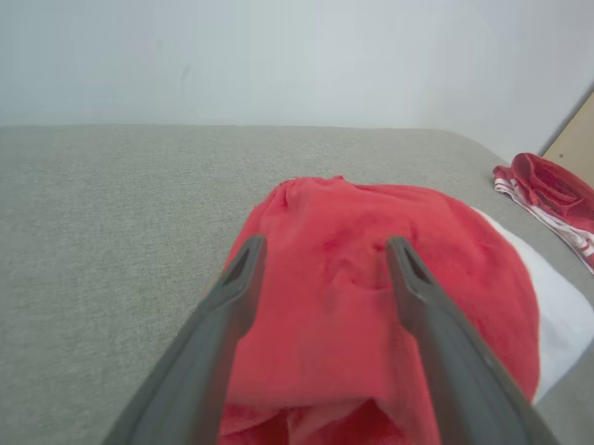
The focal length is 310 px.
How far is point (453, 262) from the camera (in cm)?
11.4
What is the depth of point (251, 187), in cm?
26.1
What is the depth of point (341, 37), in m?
0.531
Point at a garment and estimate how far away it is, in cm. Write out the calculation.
Pixel: (583, 217)
Edge pixels: (554, 232), (592, 188)
Size in pixels = √((592 - 554)² + (232 - 188)²) = 58 px
Actual size ≈ 6.8 cm
Depth = focal length · actual size / size in pixels = 310 · 6.8 / 58 = 36.3 cm
